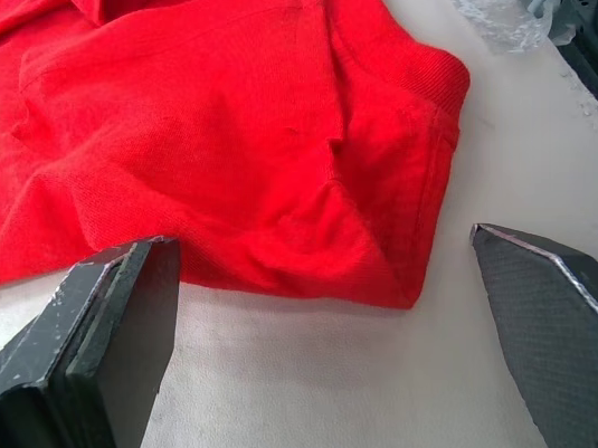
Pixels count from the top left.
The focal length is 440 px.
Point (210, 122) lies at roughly 12 centimetres from the camera.
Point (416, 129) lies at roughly 11 centimetres from the camera.
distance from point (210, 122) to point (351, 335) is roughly 7 centimetres
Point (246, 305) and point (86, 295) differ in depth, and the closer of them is point (86, 295).
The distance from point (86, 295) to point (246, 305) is 5 centimetres.
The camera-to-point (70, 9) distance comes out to 19 centimetres.
